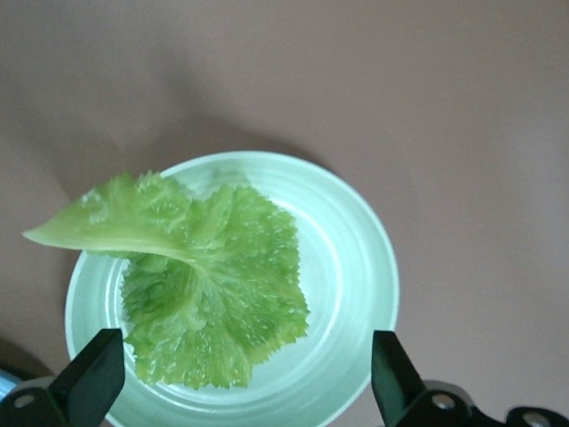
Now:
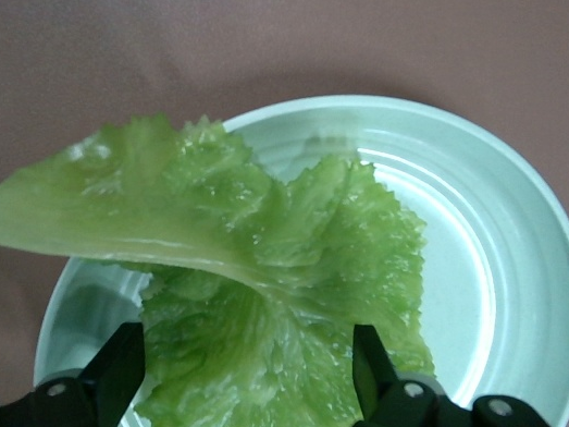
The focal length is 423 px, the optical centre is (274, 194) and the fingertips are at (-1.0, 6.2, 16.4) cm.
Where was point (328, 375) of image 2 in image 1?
[243, 315]
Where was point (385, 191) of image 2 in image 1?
[266, 200]
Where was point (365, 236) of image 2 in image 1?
[256, 229]
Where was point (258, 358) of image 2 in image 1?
[193, 302]
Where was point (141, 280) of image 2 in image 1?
[123, 264]
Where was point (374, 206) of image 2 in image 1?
[261, 210]
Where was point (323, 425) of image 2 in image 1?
[240, 344]
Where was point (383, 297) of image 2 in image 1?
[273, 265]
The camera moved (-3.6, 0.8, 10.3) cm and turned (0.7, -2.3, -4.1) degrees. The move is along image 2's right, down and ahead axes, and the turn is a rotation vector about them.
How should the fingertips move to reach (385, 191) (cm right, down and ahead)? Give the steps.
Same point in image 1: (266, 200)
Lens distortion: small
Without the rotation = (266, 200) rotated by (-0.7, 2.3, 4.1) degrees = (282, 205)
Parallax in x = 282 - 385 = -103 px
Pixels from centre = 282 - 274 = 8 px
Depth = (focal length * move right - pixels from centre * move ahead) / parallax = (423 * (-3.6) - 8 * 10.3) / (-103) = (-1522.8 - 82.4) / (-103) = -1605.2 / (-103) = 15.6 cm
Right of the camera = (x - centre x) * depth / focal length = (385 - 274) * 15.6 / 423 = 4.1 cm
Down from the camera = (y - centre y) * depth / focal length = (191 - 194) * 15.6 / 423 = -0.1 cm
From the fingertips = (right, down, depth) - fingertips = (4.1, -0.1, 15.6) - (-1.0, 6.2, 16.4) = (5.1, -6.3, -0.8) cm
Between the fingers? no
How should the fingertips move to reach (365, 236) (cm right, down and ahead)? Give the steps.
Same point in image 1: (256, 229)
Lens distortion: small
Without the rotation = (256, 229) rotated by (-0.7, 2.3, 4.1) degrees = (270, 233)
Parallax in x = 270 - 365 = -95 px
Pixels from centre = 270 - 274 = -4 px
Depth = (focal length * move right - pixels from centre * move ahead) / parallax = (423 * (-3.6) - (-4) * 10.3) / (-95) = (-1522.8 - (-41.2)) / (-95) = -1481.6 / (-95) = 15.6 cm
Right of the camera = (x - centre x) * depth / focal length = (365 - 274) * 15.6 / 423 = 3.4 cm
Down from the camera = (y - centre y) * depth / focal length = (236 - 194) * 15.6 / 423 = 1.5 cm
From the fingertips = (right, down, depth) - fingertips = (3.4, 1.5, 15.6) - (-1.0, 6.2, 16.4) = (4.4, -4.7, -0.8) cm
Between the fingers? no
